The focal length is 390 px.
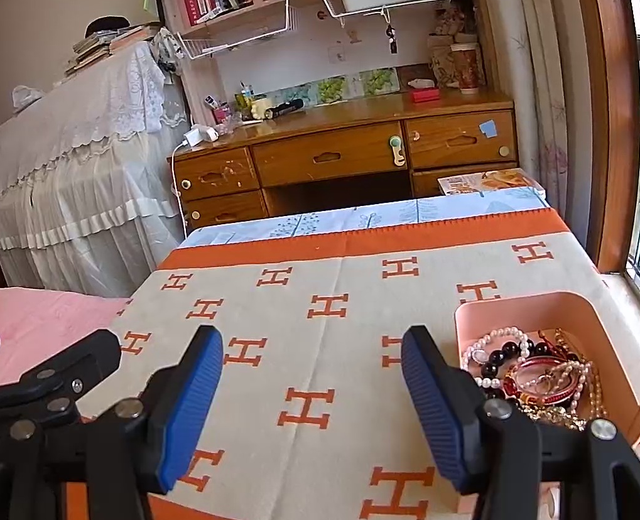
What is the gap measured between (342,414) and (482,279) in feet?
0.755

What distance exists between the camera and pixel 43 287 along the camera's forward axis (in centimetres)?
168.5

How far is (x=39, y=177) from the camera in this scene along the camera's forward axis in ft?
4.841

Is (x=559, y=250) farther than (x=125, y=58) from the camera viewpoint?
No

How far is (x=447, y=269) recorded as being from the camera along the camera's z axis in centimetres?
45.6

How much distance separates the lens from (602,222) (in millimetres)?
772

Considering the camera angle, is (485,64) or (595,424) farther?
(485,64)

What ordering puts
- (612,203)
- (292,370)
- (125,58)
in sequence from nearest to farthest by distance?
(292,370)
(612,203)
(125,58)

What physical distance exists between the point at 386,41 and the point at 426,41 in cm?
16.6

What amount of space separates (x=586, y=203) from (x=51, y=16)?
2.769 metres

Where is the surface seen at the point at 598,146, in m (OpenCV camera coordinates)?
(0.677, -0.261, 0.721)

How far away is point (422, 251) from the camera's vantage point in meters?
0.503

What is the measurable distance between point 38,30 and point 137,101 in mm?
1342

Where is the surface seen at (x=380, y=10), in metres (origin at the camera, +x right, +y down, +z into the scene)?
(0.209, -0.823, 1.073)

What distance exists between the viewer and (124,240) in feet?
4.652

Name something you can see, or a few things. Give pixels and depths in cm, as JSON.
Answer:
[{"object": "tray", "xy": [517, 305], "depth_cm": 31.4}]

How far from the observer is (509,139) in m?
0.989

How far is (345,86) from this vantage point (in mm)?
1531
